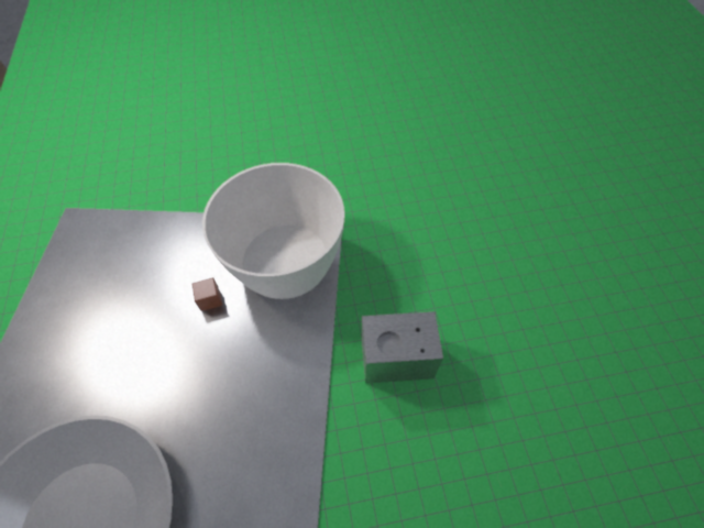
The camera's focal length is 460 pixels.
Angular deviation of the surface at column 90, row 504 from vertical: 90°
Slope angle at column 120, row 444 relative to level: 36°
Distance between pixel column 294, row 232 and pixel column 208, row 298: 0.121 m
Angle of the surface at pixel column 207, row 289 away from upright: 90°
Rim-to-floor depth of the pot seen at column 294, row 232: 0.077 m
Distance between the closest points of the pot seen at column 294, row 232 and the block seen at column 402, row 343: 0.059 m
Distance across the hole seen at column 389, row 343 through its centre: 0.022 m
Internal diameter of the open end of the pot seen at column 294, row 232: 0.127 m
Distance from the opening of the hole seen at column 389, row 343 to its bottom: 0.006 m
